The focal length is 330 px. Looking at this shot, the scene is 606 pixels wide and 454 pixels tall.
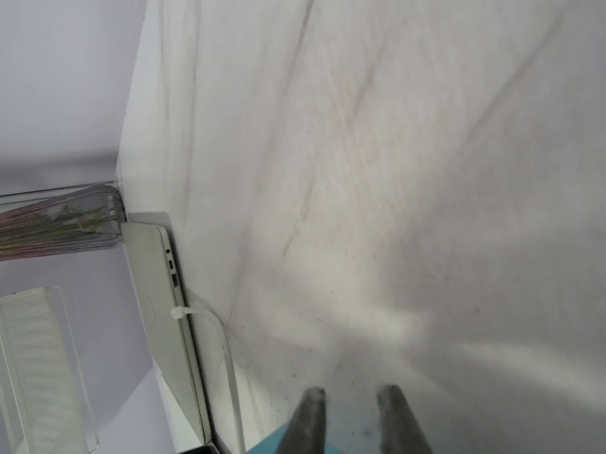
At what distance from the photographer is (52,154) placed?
1.869ft

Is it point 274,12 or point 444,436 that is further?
point 274,12

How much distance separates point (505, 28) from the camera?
60 millimetres

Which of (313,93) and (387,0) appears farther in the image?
(313,93)

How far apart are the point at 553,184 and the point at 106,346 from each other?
88.8cm

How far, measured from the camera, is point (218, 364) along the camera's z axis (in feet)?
0.988

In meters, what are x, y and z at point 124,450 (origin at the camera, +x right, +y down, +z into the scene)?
(-0.368, 0.438, 0.782)

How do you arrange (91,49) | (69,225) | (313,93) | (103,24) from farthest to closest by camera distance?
1. (69,225)
2. (91,49)
3. (103,24)
4. (313,93)

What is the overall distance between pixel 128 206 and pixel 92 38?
0.928 ft

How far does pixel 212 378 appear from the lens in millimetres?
329

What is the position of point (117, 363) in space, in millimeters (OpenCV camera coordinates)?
(-388, 270, 790)

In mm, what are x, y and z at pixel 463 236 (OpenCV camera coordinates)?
(40, 2, 78)

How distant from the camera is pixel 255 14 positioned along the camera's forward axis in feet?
0.446

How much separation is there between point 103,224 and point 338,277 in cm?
59.7

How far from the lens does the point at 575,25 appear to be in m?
0.050

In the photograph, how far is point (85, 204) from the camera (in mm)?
602

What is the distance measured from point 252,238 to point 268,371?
78 mm

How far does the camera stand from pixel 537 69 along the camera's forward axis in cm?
5.7

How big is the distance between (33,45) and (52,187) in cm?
48.4

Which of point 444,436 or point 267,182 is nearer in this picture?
point 444,436

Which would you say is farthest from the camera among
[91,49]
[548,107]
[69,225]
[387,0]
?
[69,225]

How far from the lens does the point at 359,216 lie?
0.359 ft

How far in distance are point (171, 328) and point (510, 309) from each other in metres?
0.374
